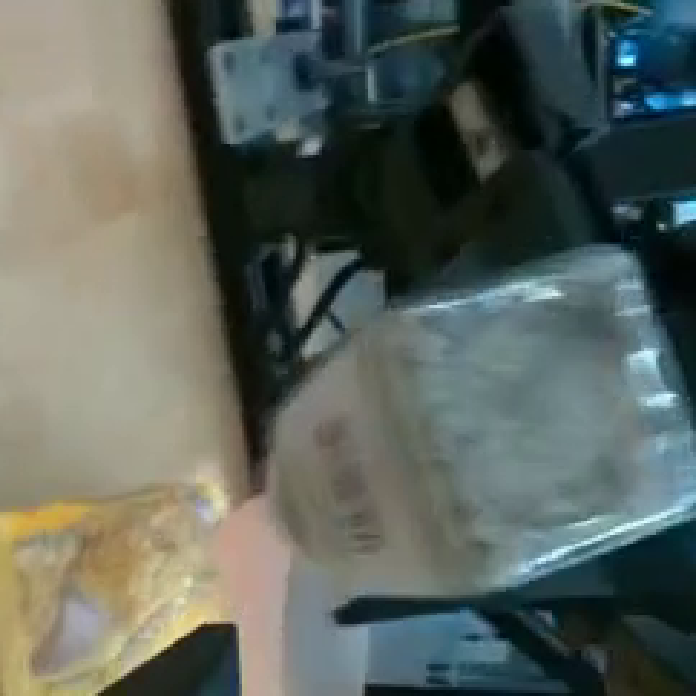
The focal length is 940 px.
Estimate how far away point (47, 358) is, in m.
0.379
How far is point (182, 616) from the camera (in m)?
0.380
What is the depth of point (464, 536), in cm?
15.5
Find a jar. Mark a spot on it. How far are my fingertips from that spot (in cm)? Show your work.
Where the fingertips would meet: pixel (416, 650), depth ≈ 11.0 cm
Jar: pixel (510, 432), depth ≈ 15.4 cm
Forward = object depth - fingertip depth = 15.4 - 11.0 = 4.4 cm
Right of the fingertips ≈ 2.0 cm
Down from the fingertips ≈ -2.8 cm
Distance = √(forward² + right² + down²) = √(4.4² + 2.0² + (-2.8)²) = 5.6 cm
